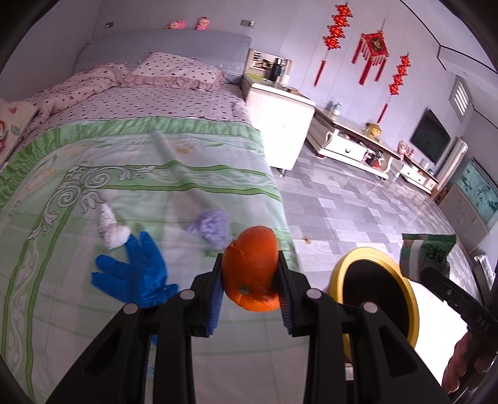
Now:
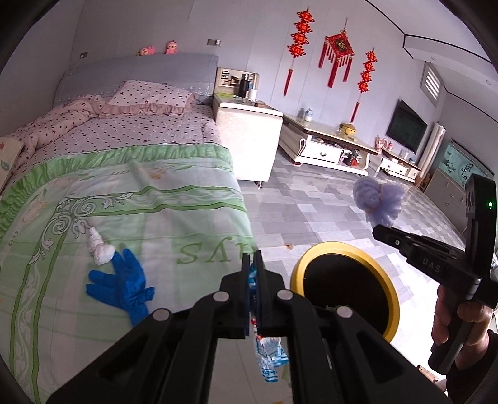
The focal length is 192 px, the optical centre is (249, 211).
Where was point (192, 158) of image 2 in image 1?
[223, 135]
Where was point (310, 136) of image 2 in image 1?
[337, 130]
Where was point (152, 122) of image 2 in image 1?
[178, 95]
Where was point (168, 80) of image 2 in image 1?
[197, 55]
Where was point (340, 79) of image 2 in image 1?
[371, 78]
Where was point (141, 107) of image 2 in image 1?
[166, 79]
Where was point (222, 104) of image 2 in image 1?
[254, 85]
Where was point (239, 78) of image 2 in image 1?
[271, 62]
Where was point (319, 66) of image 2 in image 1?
[353, 62]
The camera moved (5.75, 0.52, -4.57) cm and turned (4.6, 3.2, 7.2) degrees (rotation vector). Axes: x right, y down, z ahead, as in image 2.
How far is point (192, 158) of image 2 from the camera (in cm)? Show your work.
Same point in image 1: (223, 135)
Lens distortion: too large to triangulate
Estimated depth ≈ 64.9 cm
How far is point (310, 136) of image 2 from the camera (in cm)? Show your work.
Same point in image 1: (337, 130)
Lens distortion: too large to triangulate
Estimated depth ≈ 188.1 cm
